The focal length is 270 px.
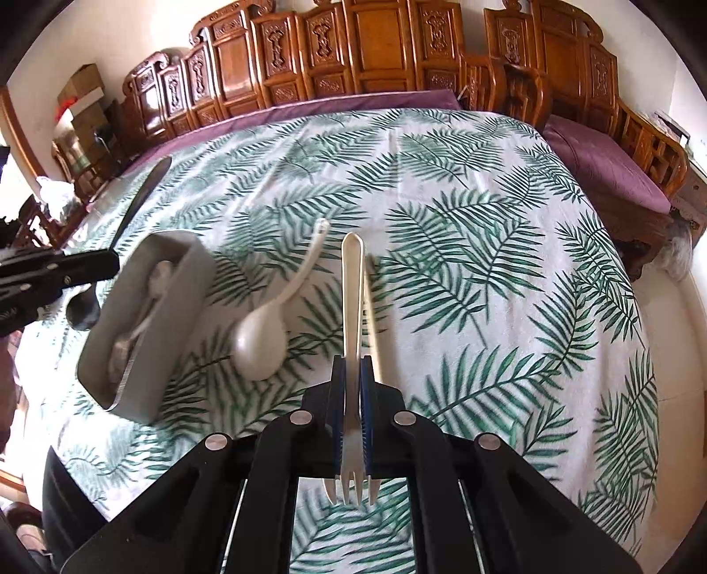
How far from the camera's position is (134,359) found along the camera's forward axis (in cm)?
17.4

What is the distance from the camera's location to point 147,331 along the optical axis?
0.19 m

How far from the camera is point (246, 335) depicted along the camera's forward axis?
8.11 inches

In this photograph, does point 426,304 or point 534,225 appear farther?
point 534,225

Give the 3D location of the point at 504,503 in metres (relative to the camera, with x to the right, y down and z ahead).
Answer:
(0.036, 0.048, 0.042)

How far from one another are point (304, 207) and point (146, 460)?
343 millimetres

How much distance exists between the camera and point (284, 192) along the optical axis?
13.79 inches

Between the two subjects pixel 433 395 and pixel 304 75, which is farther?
pixel 304 75

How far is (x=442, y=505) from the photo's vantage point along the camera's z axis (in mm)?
45

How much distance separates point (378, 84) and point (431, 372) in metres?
1.19

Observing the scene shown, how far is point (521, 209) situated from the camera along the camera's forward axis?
0.27 meters

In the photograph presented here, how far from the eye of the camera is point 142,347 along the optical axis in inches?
7.20

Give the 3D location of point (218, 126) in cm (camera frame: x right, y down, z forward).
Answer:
(-65.2, -84.4, 102.2)

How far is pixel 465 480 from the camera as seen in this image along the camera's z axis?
0.06 metres

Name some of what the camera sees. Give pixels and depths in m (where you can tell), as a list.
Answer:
- fork (352, 309)
- table (486, 221): 0.269 m
- white spoon (260, 340): 0.202 m

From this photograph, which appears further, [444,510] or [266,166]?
[266,166]

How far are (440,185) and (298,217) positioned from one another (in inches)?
7.23

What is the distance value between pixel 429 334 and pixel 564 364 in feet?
0.41
